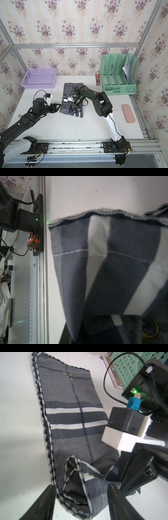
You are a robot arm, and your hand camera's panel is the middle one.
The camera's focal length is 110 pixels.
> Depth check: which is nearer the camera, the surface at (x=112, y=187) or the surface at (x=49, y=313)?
the surface at (x=112, y=187)
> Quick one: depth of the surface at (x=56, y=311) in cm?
22.8 cm
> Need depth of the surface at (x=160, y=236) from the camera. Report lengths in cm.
6.7 cm
